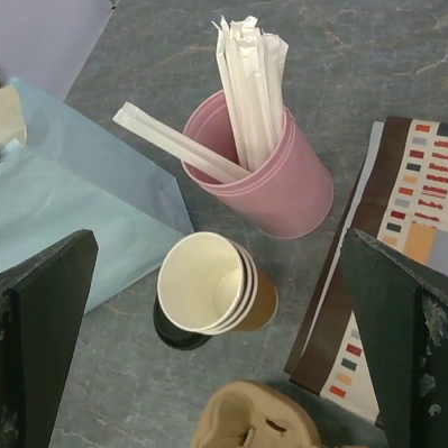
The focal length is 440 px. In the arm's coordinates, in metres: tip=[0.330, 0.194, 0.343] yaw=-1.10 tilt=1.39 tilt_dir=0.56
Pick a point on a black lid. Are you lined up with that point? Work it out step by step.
Black lid: at (182, 340)
Where the gripper would land, going straight down: (382, 352)
Error right in the picture ≈ -0.214 m
Error up in the picture ≈ 0.027 m
Picture right, in the arm's axes = (cos(yaw), sin(yaw)) = (cos(-1.10), sin(-1.10)) = (0.454, -0.891)
Picture up, in the arm's axes = (-sin(yaw), cos(yaw)) = (0.891, 0.454)
Move = error right × picture right + error up × picture up = -0.214 × (0.454, -0.891) + 0.027 × (0.891, 0.454) = (-0.073, 0.203) m
Target = tip + move = (0.330, 0.194) + (-0.073, 0.203) = (0.257, 0.397) m
Distance to move = √((-0.073)² + 0.203²) = 0.216 m
Lined up (within 0.02 m)? 0.216 ≥ 0.02, so no
